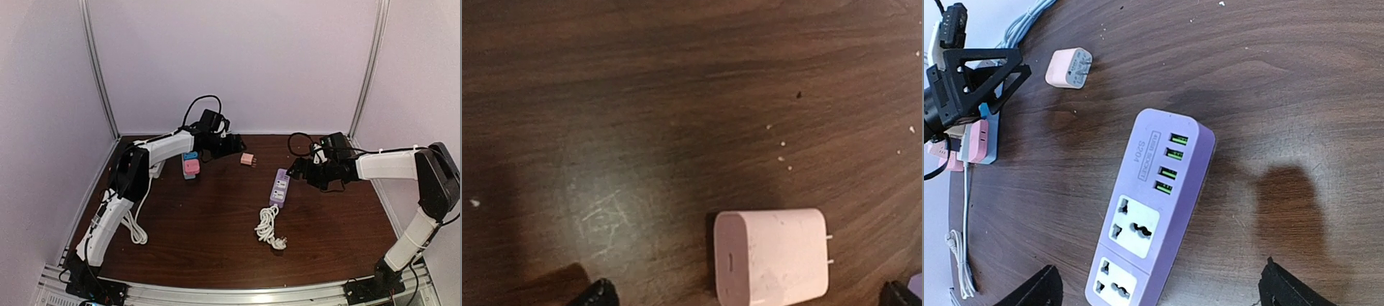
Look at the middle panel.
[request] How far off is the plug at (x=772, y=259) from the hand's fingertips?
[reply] It's 3.5 cm.
